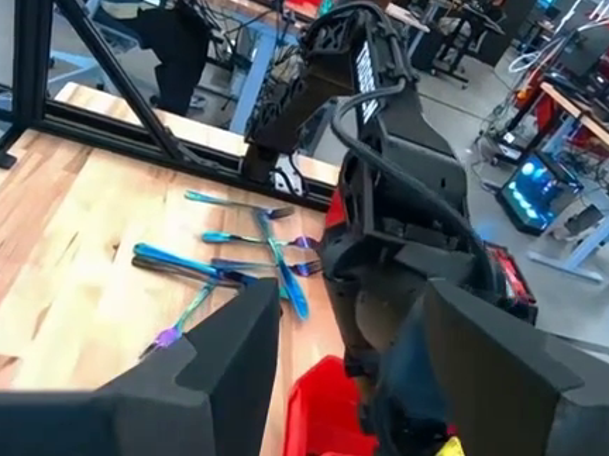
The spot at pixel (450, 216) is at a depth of 27 centimeters.
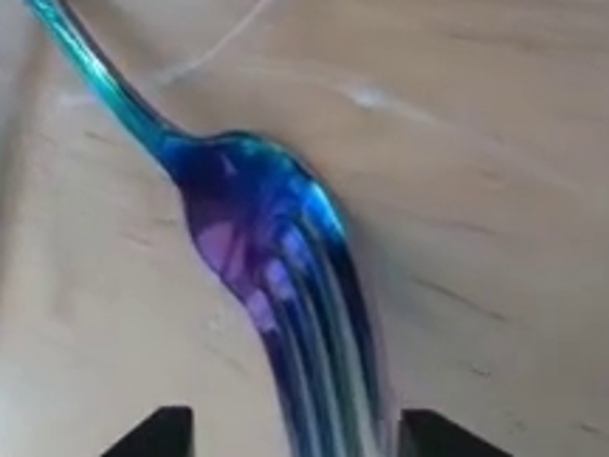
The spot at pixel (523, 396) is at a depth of 10 centimeters.
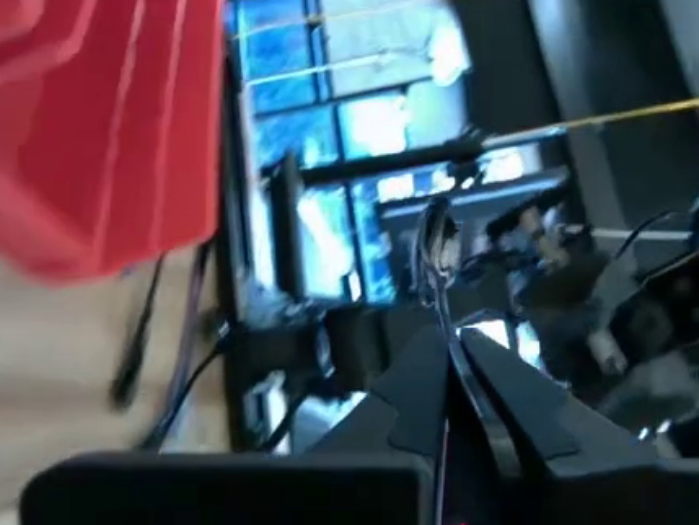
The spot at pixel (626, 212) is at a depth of 284 centimeters.
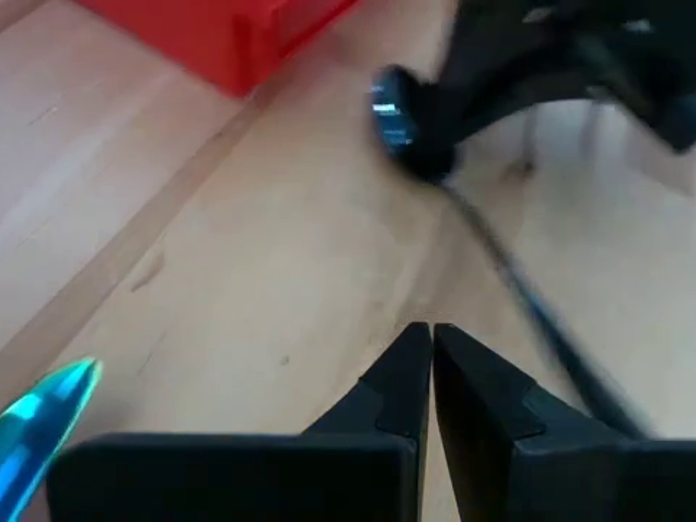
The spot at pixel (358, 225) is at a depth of 20 centimeters.
